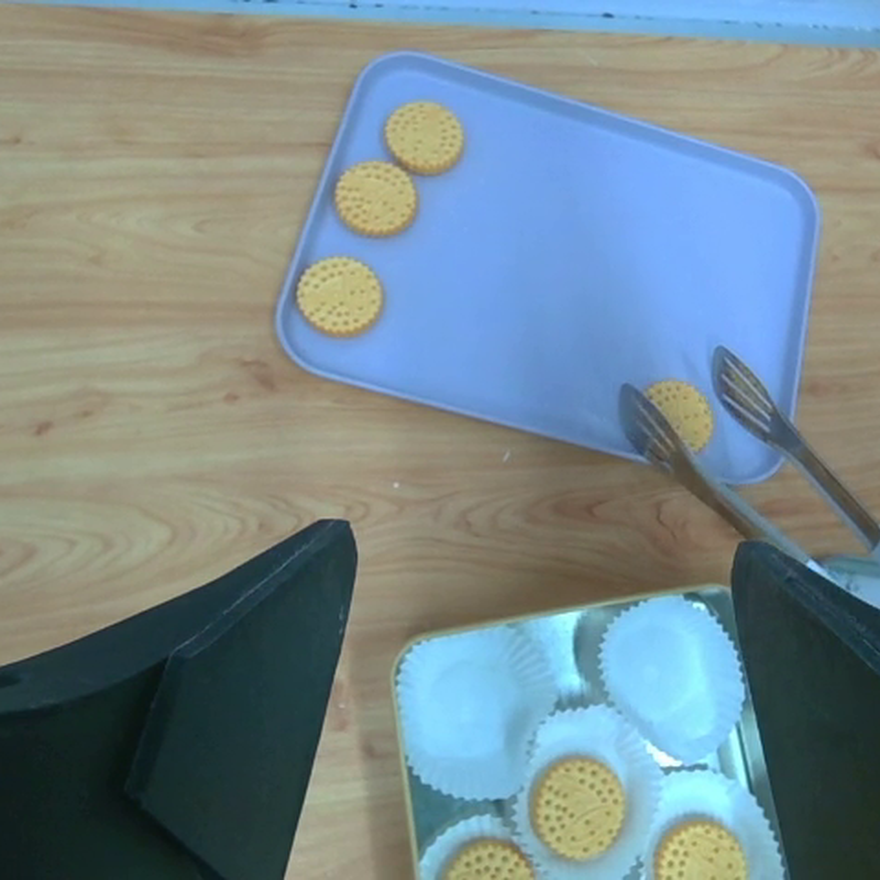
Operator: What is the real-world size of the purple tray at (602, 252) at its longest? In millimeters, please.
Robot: ~312 mm.
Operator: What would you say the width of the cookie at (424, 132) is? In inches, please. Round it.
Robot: ~2 in.
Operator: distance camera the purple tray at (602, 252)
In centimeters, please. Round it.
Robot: ~50 cm.
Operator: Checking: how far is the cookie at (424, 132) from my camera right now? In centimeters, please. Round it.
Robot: ~48 cm.
